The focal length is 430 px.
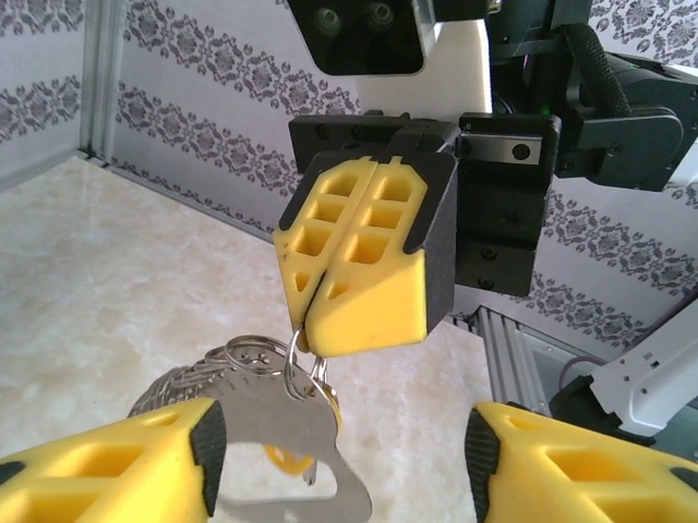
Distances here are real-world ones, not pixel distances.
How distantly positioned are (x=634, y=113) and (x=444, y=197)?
0.139m

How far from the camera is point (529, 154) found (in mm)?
149

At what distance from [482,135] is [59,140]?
2.340 feet

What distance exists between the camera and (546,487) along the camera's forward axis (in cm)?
6.1

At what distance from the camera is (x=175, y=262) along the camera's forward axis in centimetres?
56.3

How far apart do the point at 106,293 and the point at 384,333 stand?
450 millimetres

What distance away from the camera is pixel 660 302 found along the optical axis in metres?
0.711

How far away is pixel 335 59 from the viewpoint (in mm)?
145

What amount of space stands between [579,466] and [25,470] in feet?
0.291

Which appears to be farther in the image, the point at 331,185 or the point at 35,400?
the point at 35,400

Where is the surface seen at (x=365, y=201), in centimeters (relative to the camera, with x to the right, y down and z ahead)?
(0.8, -2.0, 13.5)

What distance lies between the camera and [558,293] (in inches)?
28.97

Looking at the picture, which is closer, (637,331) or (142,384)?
(142,384)

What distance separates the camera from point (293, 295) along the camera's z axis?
124 millimetres

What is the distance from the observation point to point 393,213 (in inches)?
5.15

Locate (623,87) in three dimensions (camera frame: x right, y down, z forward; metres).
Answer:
(0.135, -0.085, 0.203)

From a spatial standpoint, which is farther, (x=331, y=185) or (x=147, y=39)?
(x=147, y=39)

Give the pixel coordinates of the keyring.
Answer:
(288, 371)
